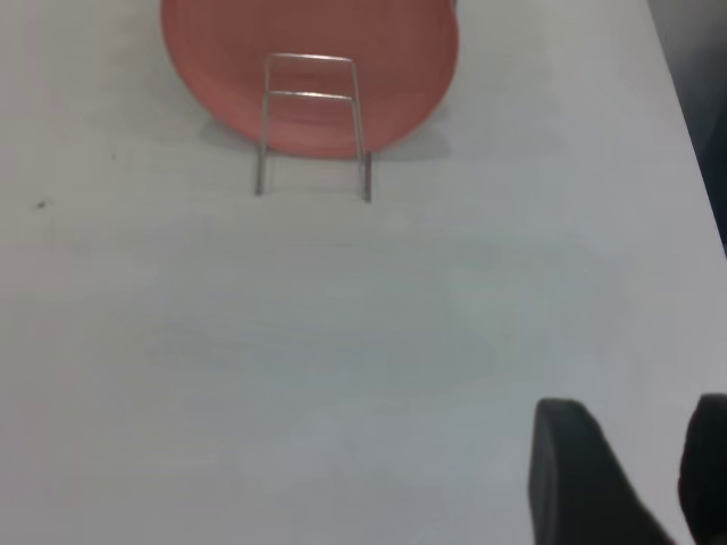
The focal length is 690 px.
[request] Is point (582, 478) located more distant from the camera compared to point (638, 176)? (yes/no)
[reply] No
[request] Is point (69, 39) at a shallower depth than point (665, 457)? (yes/no)
[reply] No
[request] Depth of point (123, 58) from the viewer?
[reply] Approx. 61.4cm
[request] What distance separates point (103, 375) from the camera?
[reply] Approx. 46.0cm
[request] What's the range from the camera to point (340, 198)?
[reply] Approx. 54.3cm
[request] Roughly how far is point (665, 457) from point (123, 58) in the actual scene?
[reply] Approx. 53.4cm
